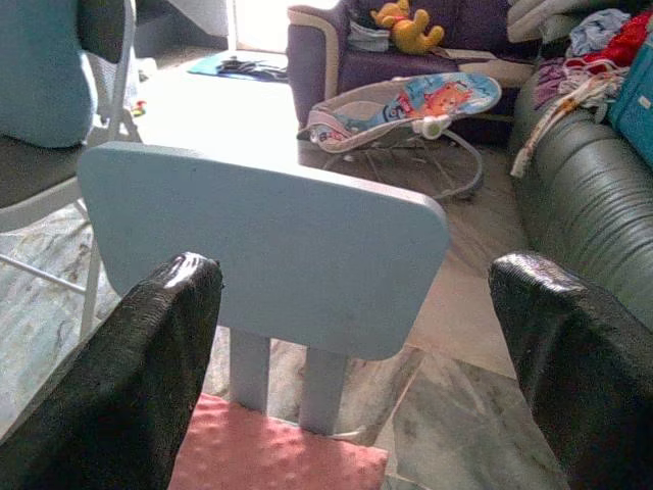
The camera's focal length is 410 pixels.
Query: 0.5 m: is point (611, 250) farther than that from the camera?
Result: yes
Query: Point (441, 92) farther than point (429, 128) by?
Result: 0.223 m
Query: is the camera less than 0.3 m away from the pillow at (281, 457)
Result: no
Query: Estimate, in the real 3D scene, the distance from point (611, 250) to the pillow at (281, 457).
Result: 0.690 m
